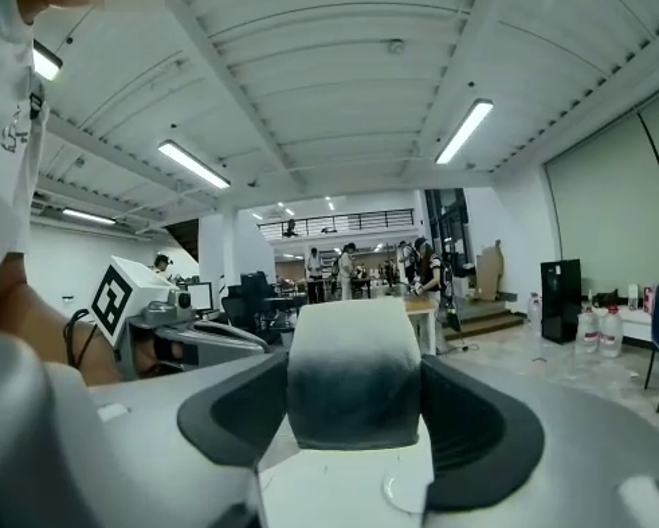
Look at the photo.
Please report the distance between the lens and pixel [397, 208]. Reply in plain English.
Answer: From the viewpoint of this photo, pixel [397, 208] is 4.95 m away.
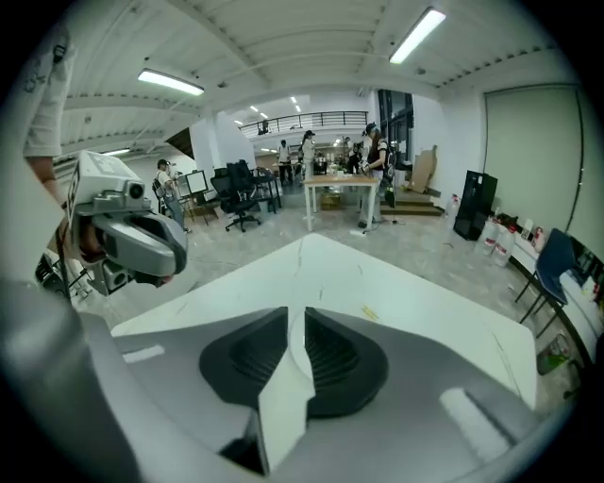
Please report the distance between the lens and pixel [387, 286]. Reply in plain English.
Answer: From the viewpoint of this photo, pixel [387, 286] is 0.28 m away.
